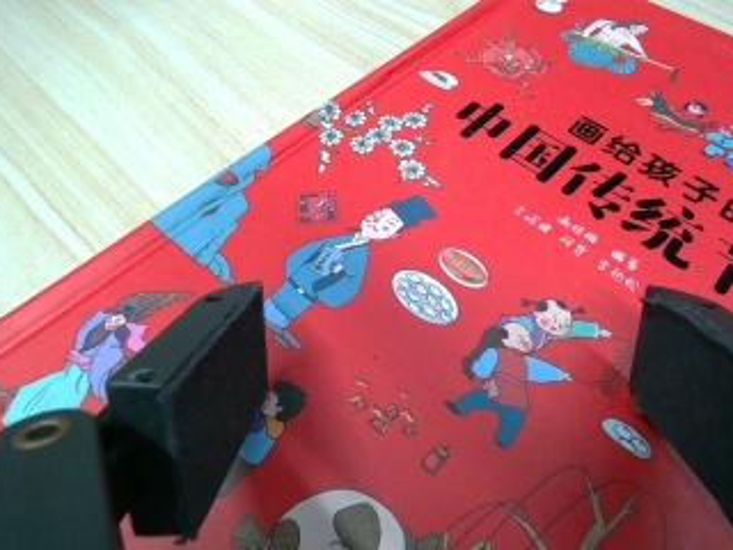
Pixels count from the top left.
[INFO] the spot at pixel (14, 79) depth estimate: 7.0 in
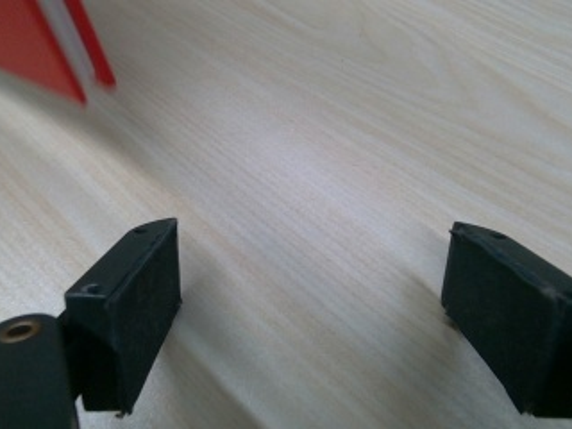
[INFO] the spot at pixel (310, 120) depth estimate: 5.4 in
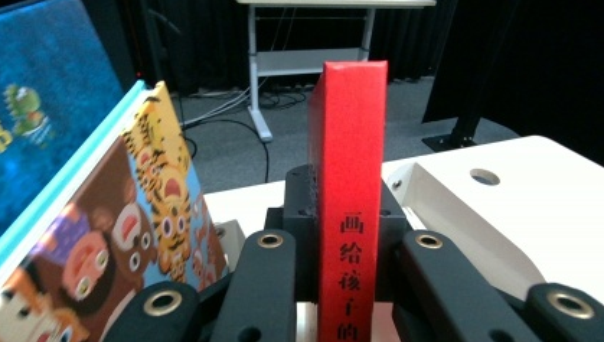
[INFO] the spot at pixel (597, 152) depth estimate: 44.3 in
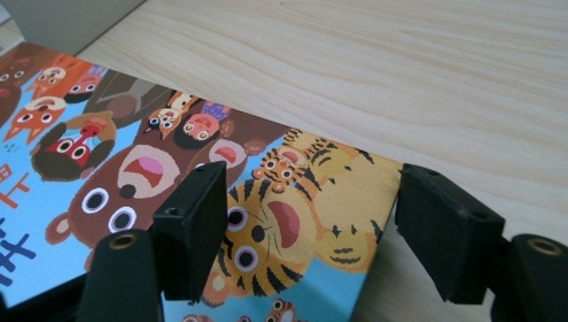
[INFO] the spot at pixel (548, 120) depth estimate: 5.3 in
